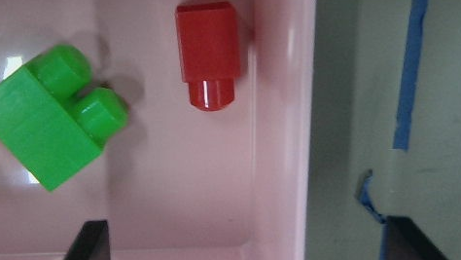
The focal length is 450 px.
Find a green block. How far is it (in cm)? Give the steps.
Location: (54, 130)
Edges: (17, 70), (91, 160)
Span in the image = sqrt((91 - 17)^2 + (160 - 70)^2) = 117 px
Actual span: about 6.2 cm
Distance from the camera = focal length * actual span / span in the image = 450 * 6.2 / 117 = 23.8 cm
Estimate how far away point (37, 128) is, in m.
0.241
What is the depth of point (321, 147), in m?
0.288
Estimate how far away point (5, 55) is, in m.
0.266
